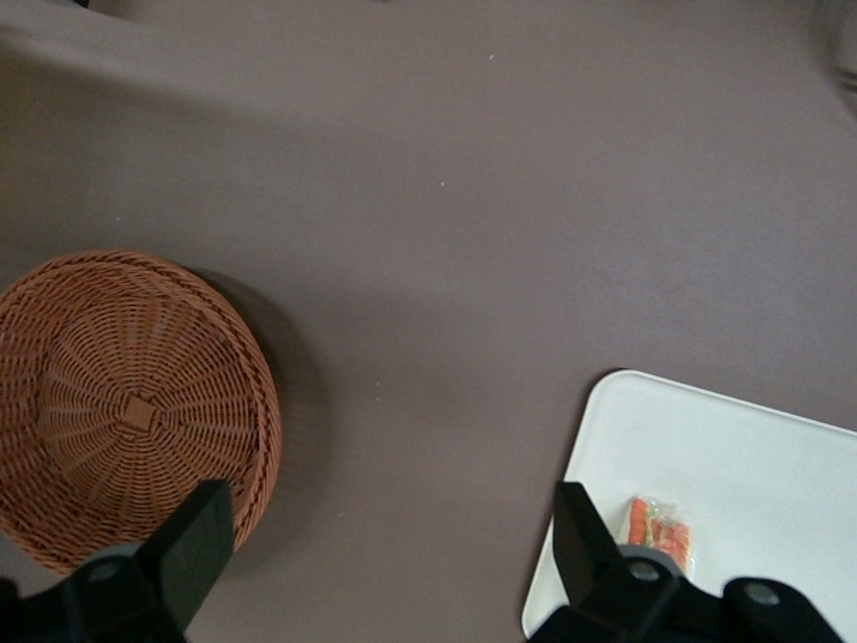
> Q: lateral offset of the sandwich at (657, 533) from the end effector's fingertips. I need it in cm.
Right by 19.3 centimeters.
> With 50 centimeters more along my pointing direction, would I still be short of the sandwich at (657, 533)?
No.
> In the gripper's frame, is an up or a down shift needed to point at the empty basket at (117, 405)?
Down.
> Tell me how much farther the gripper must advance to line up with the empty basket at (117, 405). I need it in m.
Roughly 0.324 meters.
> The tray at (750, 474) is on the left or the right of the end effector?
Right.
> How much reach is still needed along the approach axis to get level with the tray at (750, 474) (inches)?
Roughly 10.8 inches.
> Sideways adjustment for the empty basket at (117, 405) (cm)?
Left by 27.8 centimeters.
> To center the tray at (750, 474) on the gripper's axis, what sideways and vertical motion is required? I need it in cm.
Right by 27.7 centimeters and down by 13.2 centimeters.
